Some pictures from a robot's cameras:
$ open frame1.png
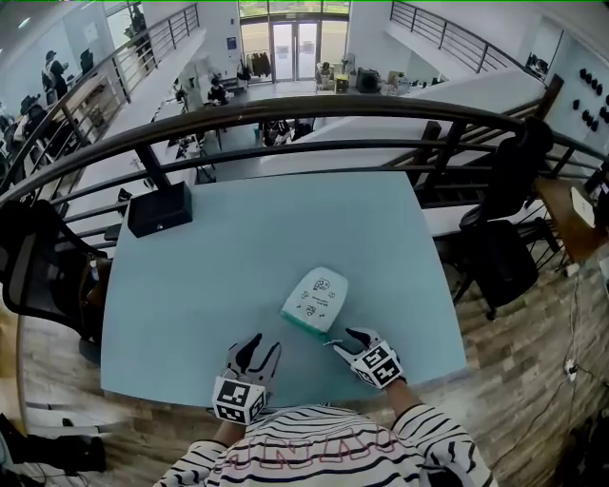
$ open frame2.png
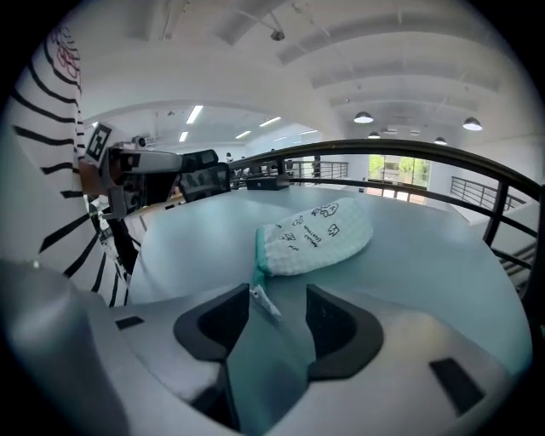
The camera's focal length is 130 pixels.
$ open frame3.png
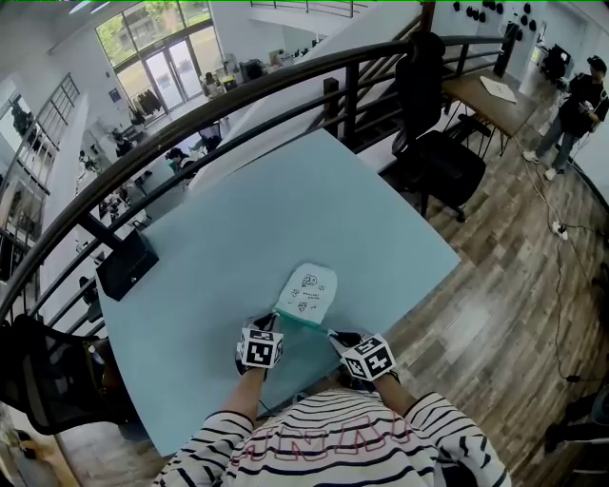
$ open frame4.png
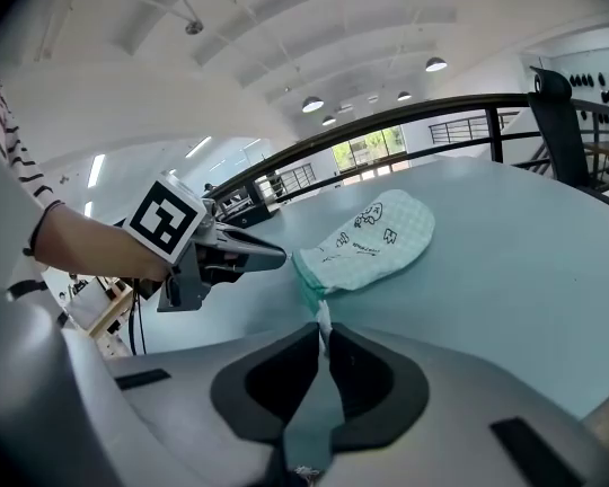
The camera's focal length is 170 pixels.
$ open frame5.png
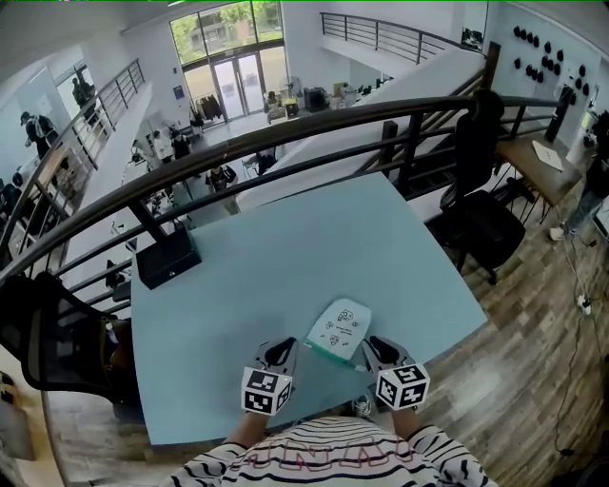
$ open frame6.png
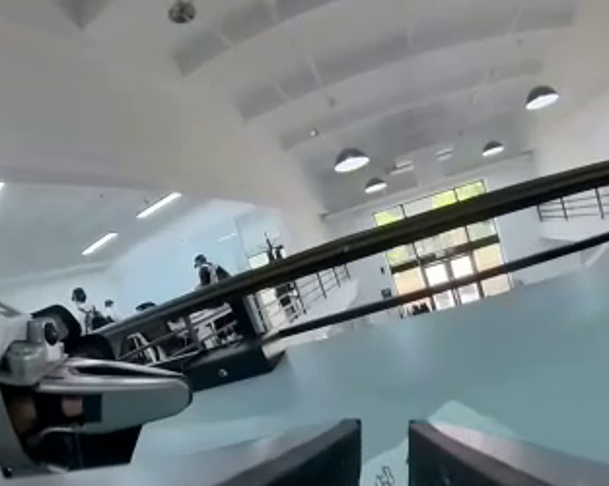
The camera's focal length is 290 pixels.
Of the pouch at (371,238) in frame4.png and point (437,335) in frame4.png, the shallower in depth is point (437,335) in frame4.png.
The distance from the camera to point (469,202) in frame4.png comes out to twenty-four centimetres.
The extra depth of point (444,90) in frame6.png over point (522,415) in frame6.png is four hundred seventy-three centimetres.
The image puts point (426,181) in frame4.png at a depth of forty-three centimetres.
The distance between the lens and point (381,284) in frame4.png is nineteen centimetres.
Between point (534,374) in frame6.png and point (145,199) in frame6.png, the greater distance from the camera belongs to point (145,199) in frame6.png.
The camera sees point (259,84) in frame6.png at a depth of four hundred thirty-seven centimetres.
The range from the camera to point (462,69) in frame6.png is four hundred forty-three centimetres.
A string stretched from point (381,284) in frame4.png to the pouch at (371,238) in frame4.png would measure eight centimetres.
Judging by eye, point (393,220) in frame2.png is twenty-nine centimetres from the camera.
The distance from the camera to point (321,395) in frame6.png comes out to fifty centimetres.
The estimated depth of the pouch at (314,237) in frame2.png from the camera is twenty centimetres.
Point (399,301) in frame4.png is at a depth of sixteen centimetres.
